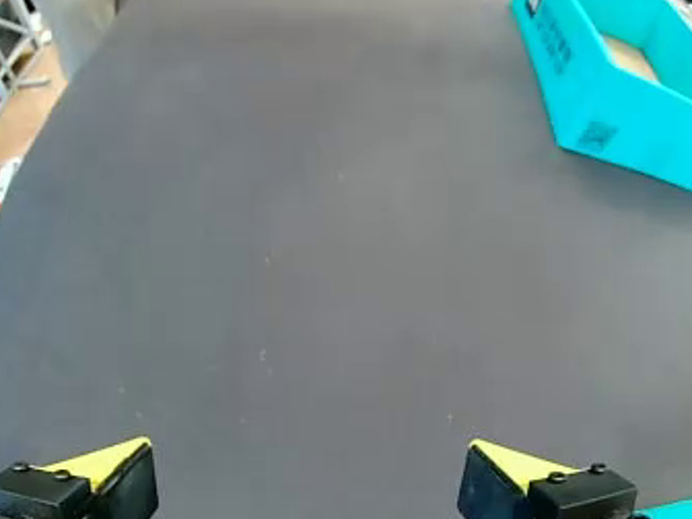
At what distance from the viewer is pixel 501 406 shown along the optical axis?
13.17 inches

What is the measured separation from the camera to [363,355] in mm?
346

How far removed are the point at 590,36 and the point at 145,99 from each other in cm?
52.6

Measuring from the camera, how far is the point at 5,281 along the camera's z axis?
34.3 cm

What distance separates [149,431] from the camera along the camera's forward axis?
0.300 m

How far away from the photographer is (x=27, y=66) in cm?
155.8

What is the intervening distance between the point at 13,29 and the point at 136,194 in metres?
2.043

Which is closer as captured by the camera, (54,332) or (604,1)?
(54,332)

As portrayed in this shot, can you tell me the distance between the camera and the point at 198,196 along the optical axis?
1.320 ft

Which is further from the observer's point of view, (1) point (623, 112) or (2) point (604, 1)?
(2) point (604, 1)

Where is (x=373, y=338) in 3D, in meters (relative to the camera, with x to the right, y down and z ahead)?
(0.023, 0.065, 0.353)

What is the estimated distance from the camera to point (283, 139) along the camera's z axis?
0.442m

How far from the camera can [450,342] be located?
357 millimetres

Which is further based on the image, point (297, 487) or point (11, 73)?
point (11, 73)

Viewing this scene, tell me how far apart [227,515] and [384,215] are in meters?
0.296

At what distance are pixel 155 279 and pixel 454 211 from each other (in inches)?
11.38

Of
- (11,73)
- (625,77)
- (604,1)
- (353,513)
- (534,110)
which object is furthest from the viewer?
(11,73)

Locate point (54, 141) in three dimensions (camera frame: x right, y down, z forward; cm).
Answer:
(-34.9, -15.2, 42.8)

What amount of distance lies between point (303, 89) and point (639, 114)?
0.395m

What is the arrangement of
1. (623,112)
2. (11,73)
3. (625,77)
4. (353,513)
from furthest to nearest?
(11,73)
(623,112)
(625,77)
(353,513)

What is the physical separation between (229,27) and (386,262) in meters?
0.413

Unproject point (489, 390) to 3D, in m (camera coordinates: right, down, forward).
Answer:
(0.122, 0.108, 0.340)

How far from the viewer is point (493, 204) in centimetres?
42.7
